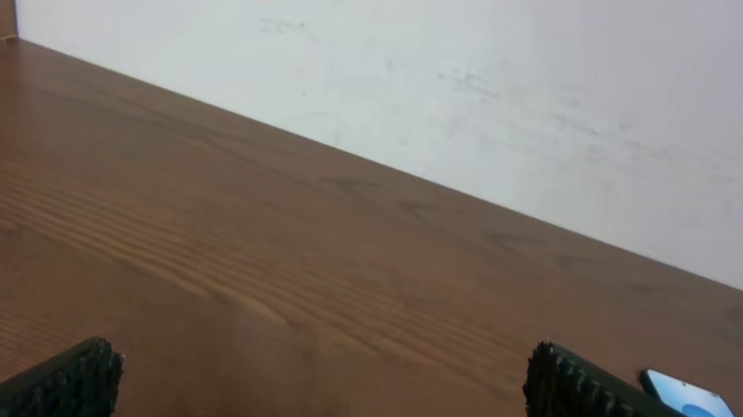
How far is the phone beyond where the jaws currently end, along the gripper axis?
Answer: 18.7 cm
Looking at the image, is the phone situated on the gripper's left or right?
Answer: right
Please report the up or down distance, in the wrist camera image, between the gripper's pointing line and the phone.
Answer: down by 23.5 cm
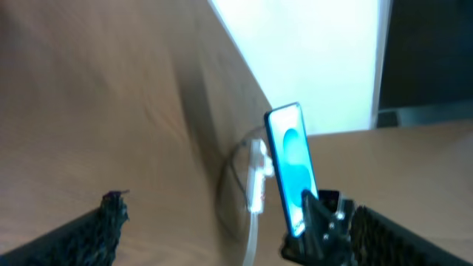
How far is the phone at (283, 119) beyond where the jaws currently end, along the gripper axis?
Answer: 19.5 cm
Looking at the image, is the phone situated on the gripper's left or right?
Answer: right
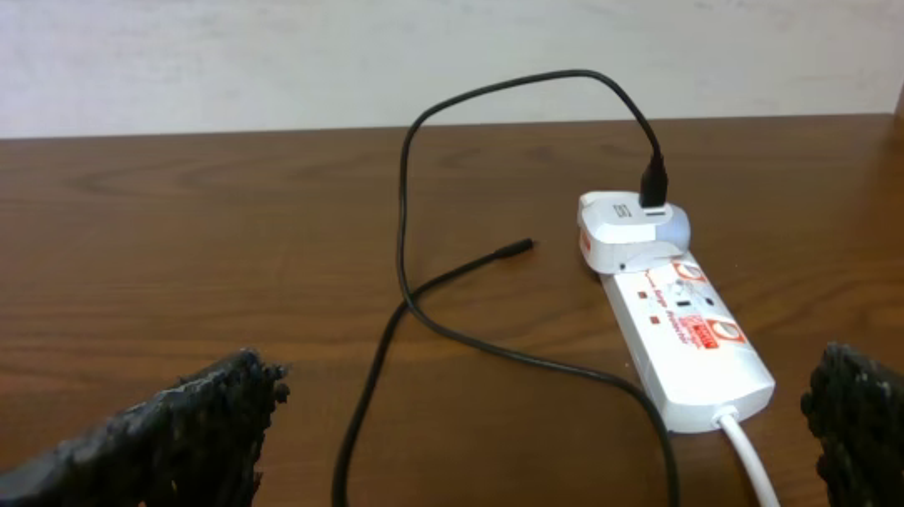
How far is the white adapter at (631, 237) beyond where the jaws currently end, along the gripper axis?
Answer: 23.3 cm
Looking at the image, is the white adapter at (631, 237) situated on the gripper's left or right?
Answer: right
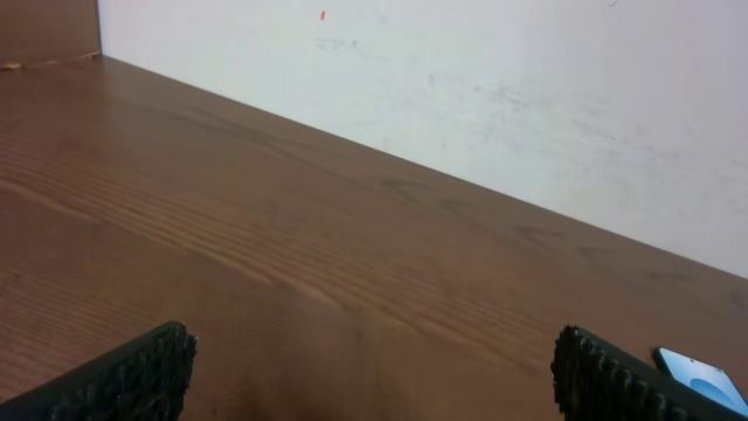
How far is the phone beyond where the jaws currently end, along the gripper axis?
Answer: 18.9 cm
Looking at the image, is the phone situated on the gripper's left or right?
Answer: right
